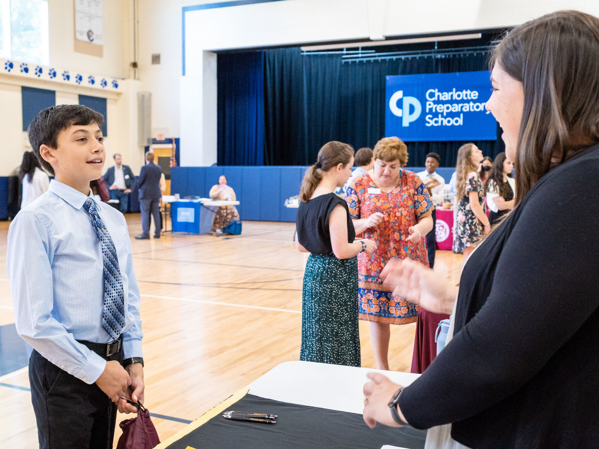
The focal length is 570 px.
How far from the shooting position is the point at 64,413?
1694 mm

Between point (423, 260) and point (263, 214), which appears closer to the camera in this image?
point (423, 260)

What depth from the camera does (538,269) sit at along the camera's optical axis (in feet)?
2.52

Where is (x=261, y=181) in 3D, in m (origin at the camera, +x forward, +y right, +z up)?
(15.74, -1.03, 1.20)

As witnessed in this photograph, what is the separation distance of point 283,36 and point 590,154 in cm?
1464

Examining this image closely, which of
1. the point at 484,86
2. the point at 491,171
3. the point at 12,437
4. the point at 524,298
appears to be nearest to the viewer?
the point at 524,298

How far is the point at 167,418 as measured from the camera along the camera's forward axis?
3.11m

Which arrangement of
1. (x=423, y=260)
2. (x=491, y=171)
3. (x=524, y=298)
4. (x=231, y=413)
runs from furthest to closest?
(x=491, y=171)
(x=423, y=260)
(x=231, y=413)
(x=524, y=298)

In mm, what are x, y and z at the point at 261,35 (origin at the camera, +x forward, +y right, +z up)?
(14884, -977, 4919)

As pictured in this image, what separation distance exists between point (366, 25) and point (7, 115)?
9240 millimetres

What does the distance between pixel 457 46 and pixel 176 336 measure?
41.9 ft

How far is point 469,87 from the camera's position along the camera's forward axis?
14.8m

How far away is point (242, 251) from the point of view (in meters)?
9.81

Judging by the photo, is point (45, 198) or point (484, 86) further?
point (484, 86)

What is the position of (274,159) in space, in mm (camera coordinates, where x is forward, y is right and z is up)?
(18233, -800, 2088)

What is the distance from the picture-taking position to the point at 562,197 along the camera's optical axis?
772mm

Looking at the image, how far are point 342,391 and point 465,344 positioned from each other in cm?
110

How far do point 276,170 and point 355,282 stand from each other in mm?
12333

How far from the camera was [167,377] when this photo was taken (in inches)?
150

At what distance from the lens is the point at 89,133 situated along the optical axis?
1.86 metres

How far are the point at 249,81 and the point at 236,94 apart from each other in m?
0.60

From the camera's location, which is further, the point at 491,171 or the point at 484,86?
the point at 484,86

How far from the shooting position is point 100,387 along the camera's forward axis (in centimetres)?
170
